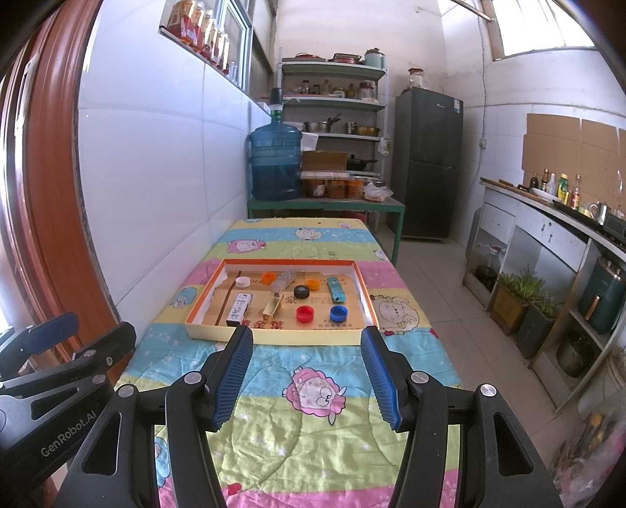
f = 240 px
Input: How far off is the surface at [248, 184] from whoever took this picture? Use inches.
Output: About 45 in
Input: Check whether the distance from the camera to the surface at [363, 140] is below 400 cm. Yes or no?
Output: Yes
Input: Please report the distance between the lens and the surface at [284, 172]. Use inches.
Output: About 45 in
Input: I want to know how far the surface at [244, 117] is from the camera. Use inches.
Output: About 38 in
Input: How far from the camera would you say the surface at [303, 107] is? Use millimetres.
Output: About 2057 mm
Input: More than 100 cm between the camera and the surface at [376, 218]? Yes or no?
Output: Yes
